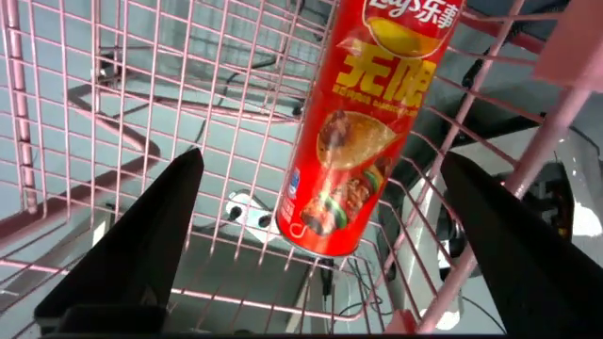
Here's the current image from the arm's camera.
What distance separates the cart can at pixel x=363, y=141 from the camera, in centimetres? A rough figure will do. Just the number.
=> 18
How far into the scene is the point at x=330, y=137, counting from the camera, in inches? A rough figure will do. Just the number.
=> 7
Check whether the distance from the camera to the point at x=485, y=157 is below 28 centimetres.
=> no
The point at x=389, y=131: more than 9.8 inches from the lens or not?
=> no
